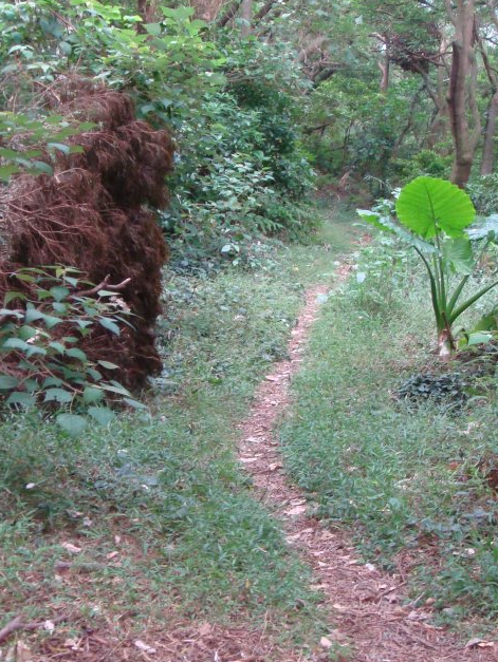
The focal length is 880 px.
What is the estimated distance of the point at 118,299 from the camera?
5492mm

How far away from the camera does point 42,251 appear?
20.3 feet

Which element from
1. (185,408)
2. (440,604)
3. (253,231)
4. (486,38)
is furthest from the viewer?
(486,38)

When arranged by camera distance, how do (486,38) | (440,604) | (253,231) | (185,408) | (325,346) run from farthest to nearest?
(486,38)
(253,231)
(325,346)
(185,408)
(440,604)

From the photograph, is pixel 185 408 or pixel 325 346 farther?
pixel 325 346

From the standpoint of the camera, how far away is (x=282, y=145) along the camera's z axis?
18278 mm

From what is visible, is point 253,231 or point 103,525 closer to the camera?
point 103,525

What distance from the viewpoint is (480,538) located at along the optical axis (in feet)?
16.4

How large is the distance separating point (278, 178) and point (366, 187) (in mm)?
9546

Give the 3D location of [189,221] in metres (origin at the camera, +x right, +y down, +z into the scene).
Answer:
(-0.81, -1.51, 12.09)

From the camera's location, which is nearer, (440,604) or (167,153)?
(440,604)

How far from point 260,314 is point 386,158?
60.5 ft

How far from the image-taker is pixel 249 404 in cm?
763

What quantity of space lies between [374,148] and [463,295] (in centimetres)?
1674

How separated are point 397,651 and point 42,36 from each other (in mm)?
6044

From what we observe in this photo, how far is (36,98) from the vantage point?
690cm

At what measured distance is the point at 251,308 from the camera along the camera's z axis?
10.5 m

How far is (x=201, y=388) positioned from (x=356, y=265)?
5.51 m

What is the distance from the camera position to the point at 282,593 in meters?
4.42

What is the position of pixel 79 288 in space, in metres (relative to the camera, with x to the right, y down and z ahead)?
(-1.26, -0.31, 6.50)

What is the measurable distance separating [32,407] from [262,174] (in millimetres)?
9876

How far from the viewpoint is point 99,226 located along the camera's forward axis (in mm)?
6814

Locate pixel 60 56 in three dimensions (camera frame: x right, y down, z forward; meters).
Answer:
(-1.65, -2.41, 7.71)
